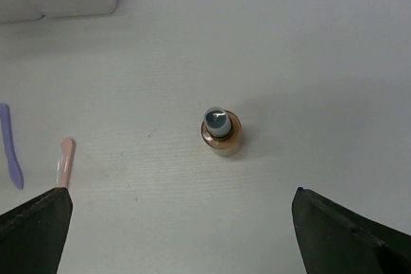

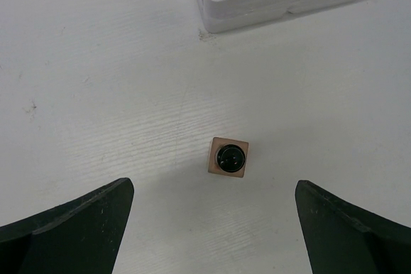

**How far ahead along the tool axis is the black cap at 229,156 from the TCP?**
48 mm.

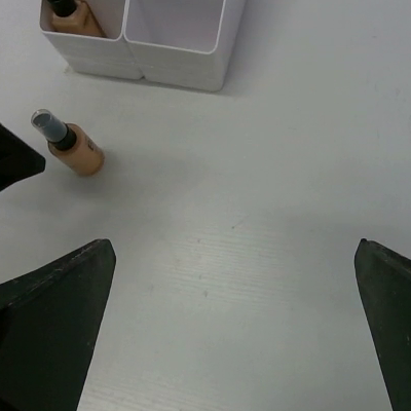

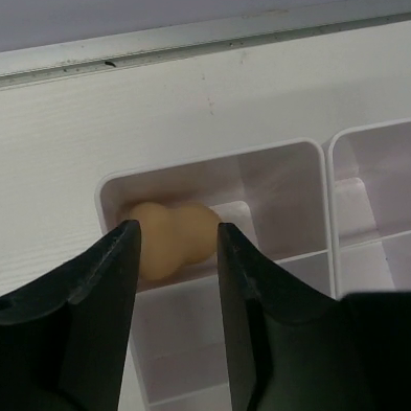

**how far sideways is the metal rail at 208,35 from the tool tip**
17 mm to the right.

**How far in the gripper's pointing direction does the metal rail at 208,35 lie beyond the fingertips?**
228 mm.

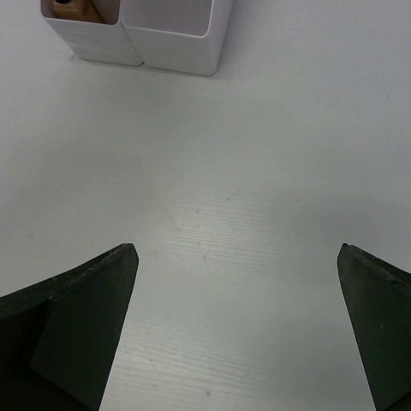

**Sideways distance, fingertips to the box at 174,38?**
65 mm to the left.

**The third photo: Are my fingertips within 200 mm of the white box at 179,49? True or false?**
False.

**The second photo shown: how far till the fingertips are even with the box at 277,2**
197 mm.

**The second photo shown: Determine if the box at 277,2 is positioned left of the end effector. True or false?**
False.

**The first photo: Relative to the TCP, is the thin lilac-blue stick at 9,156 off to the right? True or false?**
False.

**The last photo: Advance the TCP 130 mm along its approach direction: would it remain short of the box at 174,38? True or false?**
True.

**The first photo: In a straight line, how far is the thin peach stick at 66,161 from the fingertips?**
292 mm.

